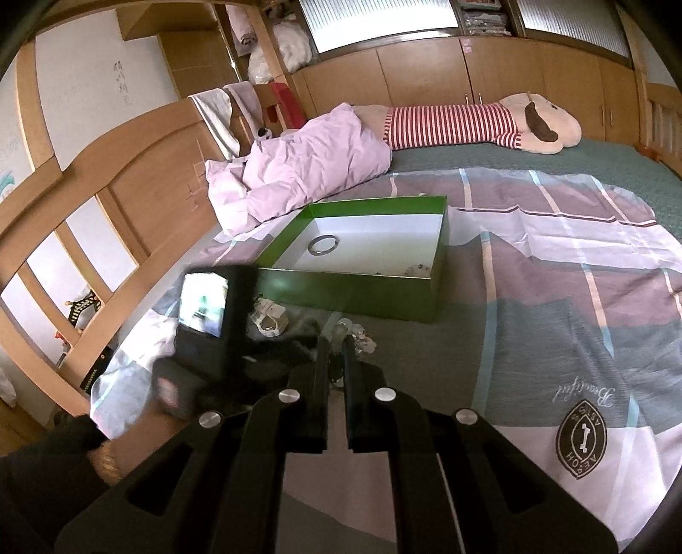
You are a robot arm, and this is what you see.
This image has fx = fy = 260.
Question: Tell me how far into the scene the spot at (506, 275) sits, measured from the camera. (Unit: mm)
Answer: 296 millimeters.

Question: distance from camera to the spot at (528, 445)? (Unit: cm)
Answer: 15.3 centimeters.

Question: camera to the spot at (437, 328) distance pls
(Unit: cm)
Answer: 29.3 centimeters.

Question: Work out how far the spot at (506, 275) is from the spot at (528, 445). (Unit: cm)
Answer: 21.7 centimeters.

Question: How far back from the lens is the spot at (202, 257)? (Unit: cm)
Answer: 65.8 centimeters.

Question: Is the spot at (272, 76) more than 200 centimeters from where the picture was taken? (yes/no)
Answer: No.

